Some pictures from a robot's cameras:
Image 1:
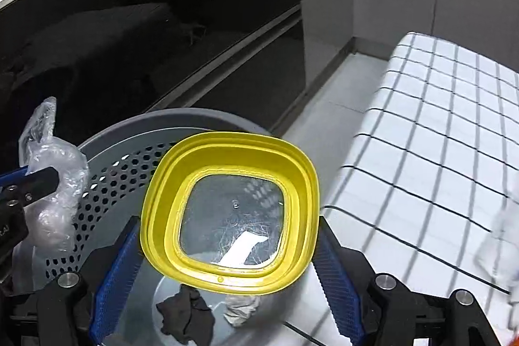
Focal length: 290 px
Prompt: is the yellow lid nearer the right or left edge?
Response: Left.

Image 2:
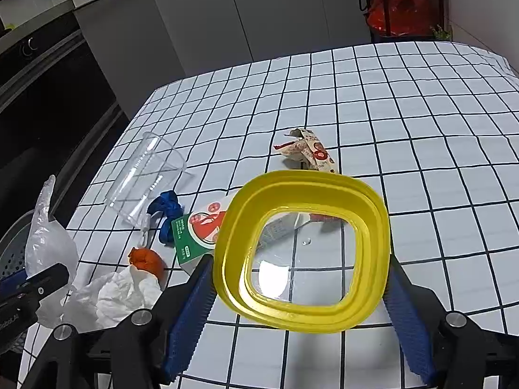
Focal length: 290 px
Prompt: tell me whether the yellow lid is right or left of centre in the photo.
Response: Right.

